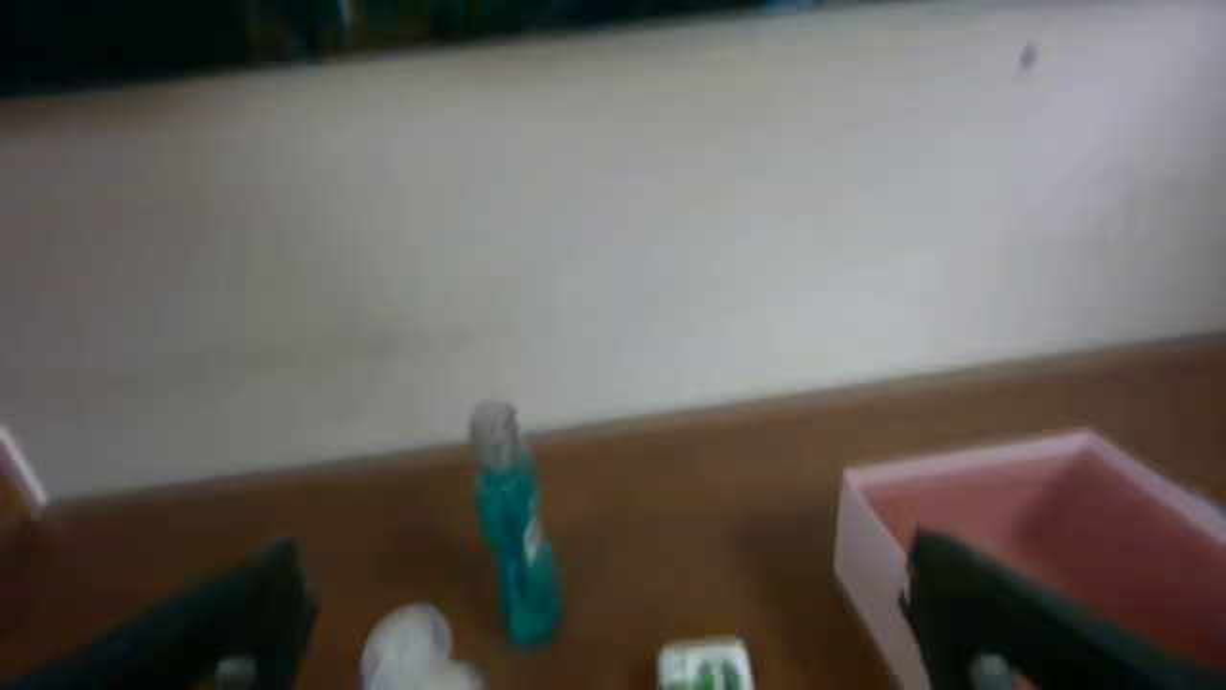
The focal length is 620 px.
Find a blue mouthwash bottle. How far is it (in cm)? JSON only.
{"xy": [508, 505], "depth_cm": 39.5}
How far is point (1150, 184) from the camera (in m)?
0.647
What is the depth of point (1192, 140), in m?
0.631
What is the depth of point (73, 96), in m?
0.512
